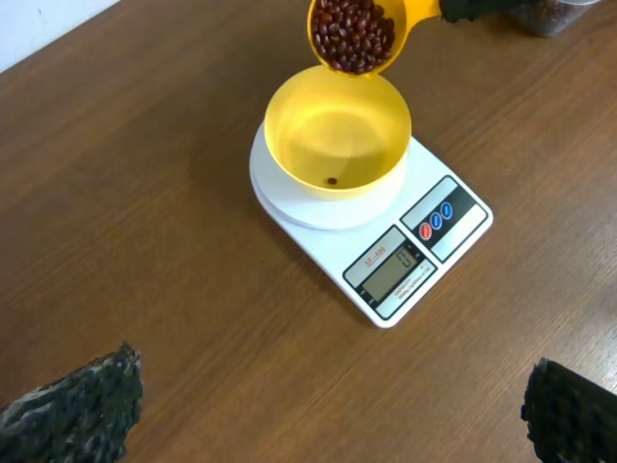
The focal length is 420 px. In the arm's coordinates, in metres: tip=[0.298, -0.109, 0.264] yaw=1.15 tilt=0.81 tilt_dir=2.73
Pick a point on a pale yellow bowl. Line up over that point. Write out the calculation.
Pale yellow bowl: at (337, 116)
Where the gripper would land: (342, 385)
Offset right in the picture ≈ -0.005 m
Offset up in the picture ≈ 0.236 m
Picture right, in the arm's axes = (cos(yaw), sin(yaw)) = (cos(1.15), sin(1.15)) = (0.408, 0.913)
Picture up, in the arm's axes = (-sin(yaw), cos(yaw)) = (-0.913, 0.408)
Move = offset right × picture right + offset up × picture up = -0.005 × (0.408, 0.913) + 0.236 × (-0.913, 0.408) = (-0.218, 0.092) m
Goal = tip + move = (0.298, -0.109) + (-0.218, 0.092) = (0.080, -0.017) m
Length of the move = √((-0.218)² + 0.092²) = 0.237 m
Lined up already (within 0.02 m)? 0.237 ≥ 0.02, so no
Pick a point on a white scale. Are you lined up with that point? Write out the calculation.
White scale: at (386, 238)
Where the gripper would land: (342, 385)
Offset right in the picture ≈ 0.039 m
Offset up in the picture ≈ 0.124 m
Picture right, in the arm's axes = (cos(yaw), sin(yaw)) = (cos(1.15), sin(1.15)) = (0.408, 0.913)
Picture up, in the arm's axes = (-sin(yaw), cos(yaw)) = (-0.913, 0.408)
Move = offset right × picture right + offset up × picture up = 0.039 × (0.408, 0.913) + 0.124 × (-0.913, 0.408) = (-0.097, 0.086) m
Goal = tip + move = (0.298, -0.109) + (-0.097, 0.086) = (0.201, -0.023) m
Length of the move = √((-0.097)² + 0.086²) = 0.130 m
Lined up (within 0.02 m)? 0.130 ≥ 0.02, so no
